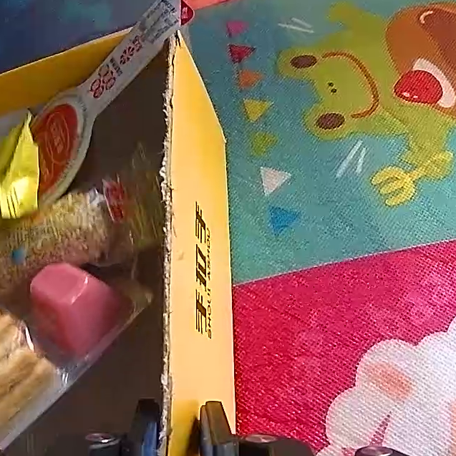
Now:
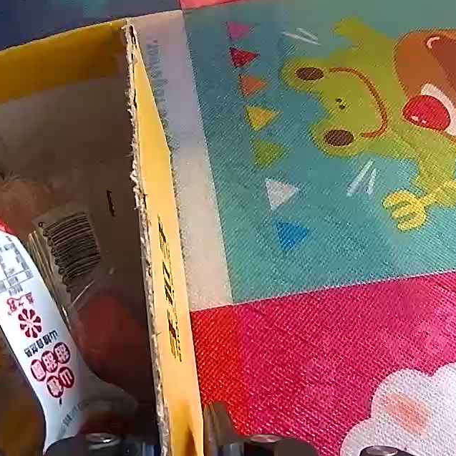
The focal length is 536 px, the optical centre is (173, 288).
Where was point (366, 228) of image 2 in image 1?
[354, 206]
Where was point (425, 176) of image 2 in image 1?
[415, 150]
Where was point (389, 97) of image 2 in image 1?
[380, 76]
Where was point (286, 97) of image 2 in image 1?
[281, 87]
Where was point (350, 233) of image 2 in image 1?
[338, 212]
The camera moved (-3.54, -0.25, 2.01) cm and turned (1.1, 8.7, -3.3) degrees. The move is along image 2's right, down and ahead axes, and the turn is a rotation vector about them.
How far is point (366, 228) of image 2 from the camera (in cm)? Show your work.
Same point in image 1: (354, 206)
Lens distortion: too large to triangulate
Depth ≈ 21.9 cm
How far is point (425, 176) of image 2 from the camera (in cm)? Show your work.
Same point in image 1: (415, 150)
Lens distortion: too large to triangulate
Depth ≈ 22.6 cm
